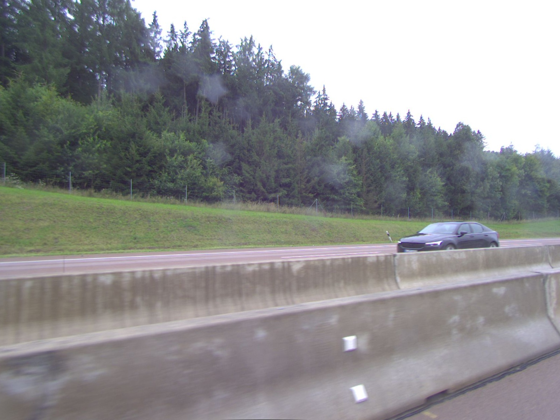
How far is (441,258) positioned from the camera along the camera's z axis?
704 cm

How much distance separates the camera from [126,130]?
3411cm

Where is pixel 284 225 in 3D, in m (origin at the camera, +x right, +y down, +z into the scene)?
(0.35, 1.37, 30.94)

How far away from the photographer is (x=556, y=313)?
451cm

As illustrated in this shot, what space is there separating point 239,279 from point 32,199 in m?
25.8

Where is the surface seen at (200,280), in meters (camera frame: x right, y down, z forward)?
(-1.00, 0.85, 4.27)

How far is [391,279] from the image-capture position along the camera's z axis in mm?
6189

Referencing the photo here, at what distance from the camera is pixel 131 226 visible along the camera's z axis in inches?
941

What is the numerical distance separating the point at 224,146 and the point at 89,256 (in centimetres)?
2908

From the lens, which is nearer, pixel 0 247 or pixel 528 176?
pixel 0 247

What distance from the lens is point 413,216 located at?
4861cm

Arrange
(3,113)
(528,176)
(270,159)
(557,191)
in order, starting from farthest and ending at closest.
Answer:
1. (557,191)
2. (528,176)
3. (270,159)
4. (3,113)

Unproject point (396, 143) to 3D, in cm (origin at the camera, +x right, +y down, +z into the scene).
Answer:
(1889, -1041, 5706)

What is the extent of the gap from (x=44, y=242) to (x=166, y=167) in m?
15.8

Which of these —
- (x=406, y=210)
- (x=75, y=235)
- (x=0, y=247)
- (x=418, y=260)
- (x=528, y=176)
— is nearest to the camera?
(x=418, y=260)

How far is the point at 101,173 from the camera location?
1298 inches

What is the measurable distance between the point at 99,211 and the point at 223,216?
955 centimetres

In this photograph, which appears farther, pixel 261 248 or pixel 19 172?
pixel 19 172

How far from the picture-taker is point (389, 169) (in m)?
51.6

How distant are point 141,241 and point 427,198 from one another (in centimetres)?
4459

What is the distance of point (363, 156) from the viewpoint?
171 feet

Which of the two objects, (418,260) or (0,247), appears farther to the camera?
(0,247)

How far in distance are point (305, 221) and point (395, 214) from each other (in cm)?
1960
